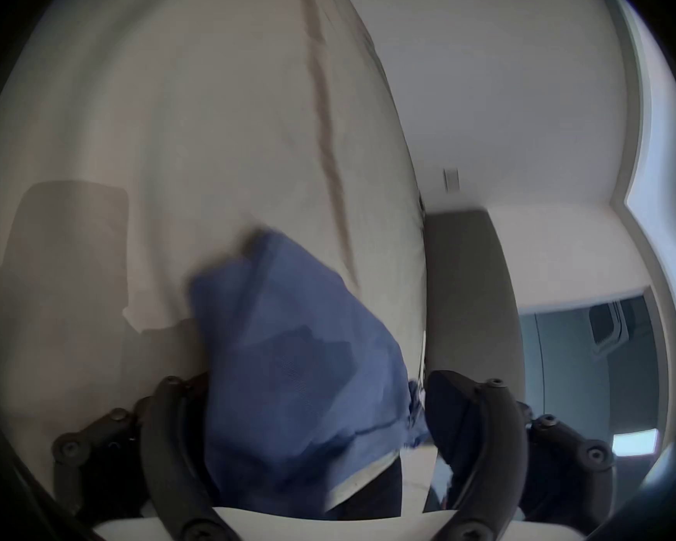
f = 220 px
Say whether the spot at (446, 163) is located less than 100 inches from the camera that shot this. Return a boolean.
True

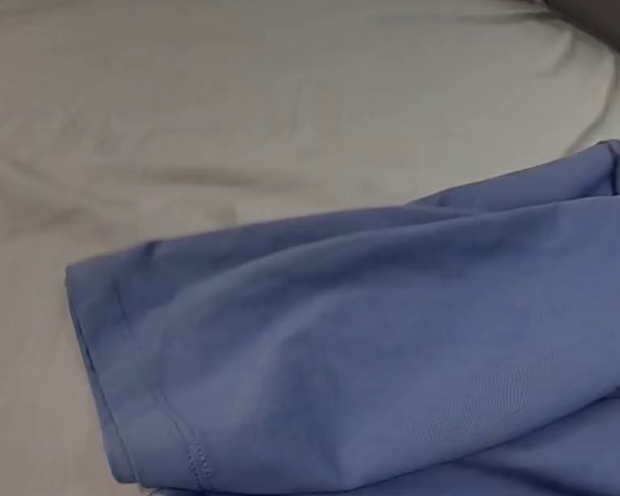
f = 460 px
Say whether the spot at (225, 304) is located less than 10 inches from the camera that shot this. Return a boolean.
True

